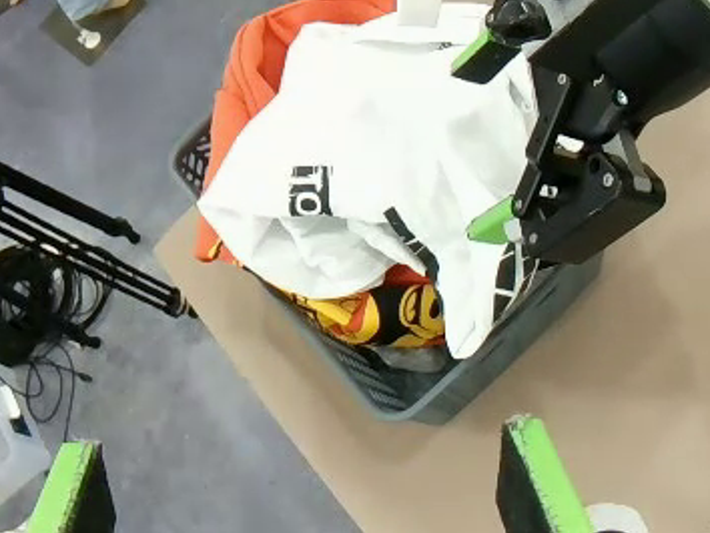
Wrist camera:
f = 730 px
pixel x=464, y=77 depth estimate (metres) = 0.37
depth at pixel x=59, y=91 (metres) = 2.14
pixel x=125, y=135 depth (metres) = 1.97
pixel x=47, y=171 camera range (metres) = 2.04
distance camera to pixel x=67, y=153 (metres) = 2.03
